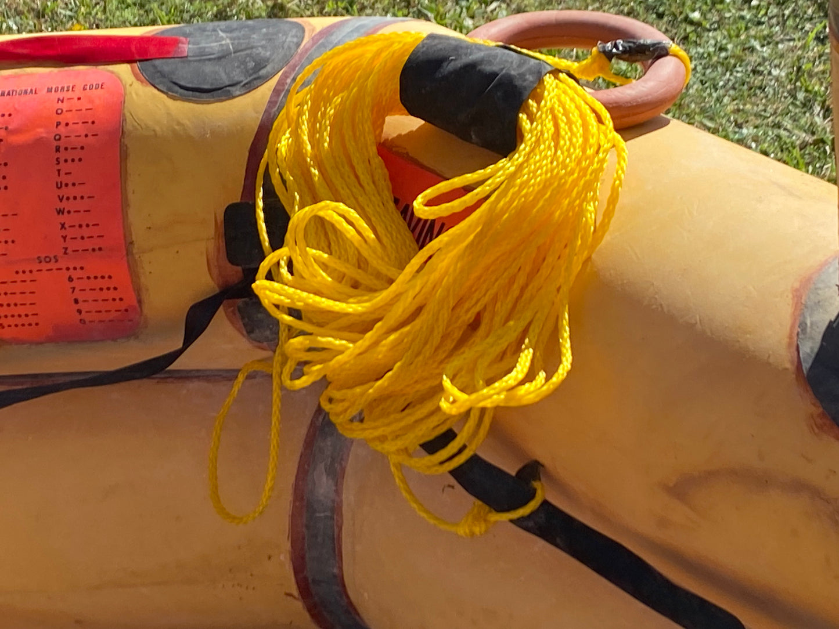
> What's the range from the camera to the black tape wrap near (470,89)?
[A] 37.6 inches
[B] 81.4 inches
[A] 37.6 inches
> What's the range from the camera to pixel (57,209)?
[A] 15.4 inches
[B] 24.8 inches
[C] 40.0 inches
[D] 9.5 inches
[C] 40.0 inches
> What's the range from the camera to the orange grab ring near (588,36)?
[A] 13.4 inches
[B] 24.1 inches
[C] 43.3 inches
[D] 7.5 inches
[C] 43.3 inches
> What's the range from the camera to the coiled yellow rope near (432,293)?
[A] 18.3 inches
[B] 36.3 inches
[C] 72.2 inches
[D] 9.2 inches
[B] 36.3 inches
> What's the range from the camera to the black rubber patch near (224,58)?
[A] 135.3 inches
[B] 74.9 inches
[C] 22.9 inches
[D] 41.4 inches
[D] 41.4 inches
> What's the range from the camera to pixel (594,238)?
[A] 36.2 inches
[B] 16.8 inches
[A] 36.2 inches
